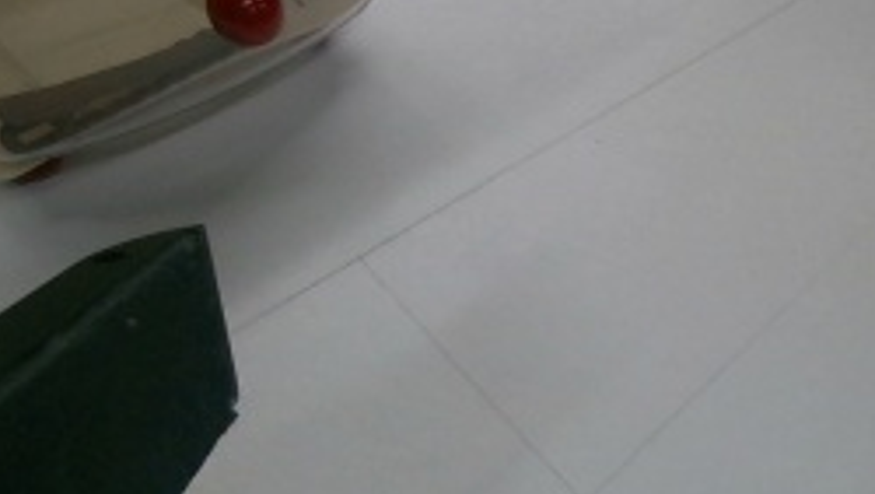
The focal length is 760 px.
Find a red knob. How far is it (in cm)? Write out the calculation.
Location: (243, 5)
Edge pixels: (208, 8), (281, 8)
Span in pixels = 281 − 208 = 73 px
Real span ≈ 1.6 cm
Distance from the camera = focal length × real span / span in pixels = 760 × 1.6 / 73 = 16.7 cm
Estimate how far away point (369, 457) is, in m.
0.186
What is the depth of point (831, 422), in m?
0.227
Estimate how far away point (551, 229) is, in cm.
23.5
